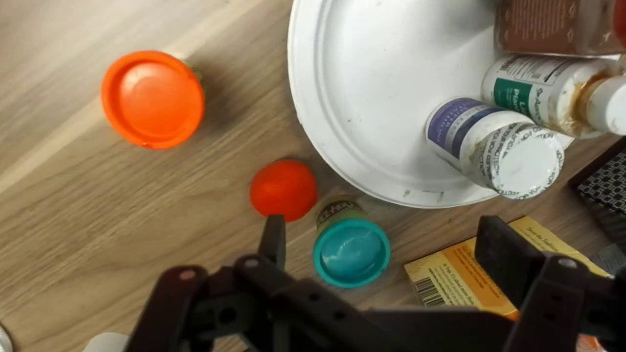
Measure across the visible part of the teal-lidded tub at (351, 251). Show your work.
Actual size ~ 4.9 cm
Opposite edges: (317, 273), (371, 221)
Size in pixels = sqrt((371 - 317)**2 + (273 - 221)**2) = 75 px
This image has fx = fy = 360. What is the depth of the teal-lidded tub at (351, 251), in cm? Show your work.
Distance = focal length * actual size / size in pixels = 360 * 4.9 / 75 = 23.5 cm
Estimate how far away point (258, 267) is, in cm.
11.2
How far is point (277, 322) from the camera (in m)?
0.095
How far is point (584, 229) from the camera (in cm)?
30.8
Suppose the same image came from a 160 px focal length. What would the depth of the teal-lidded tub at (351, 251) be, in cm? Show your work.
Distance = focal length * actual size / size in pixels = 160 * 4.9 / 75 = 10.5 cm
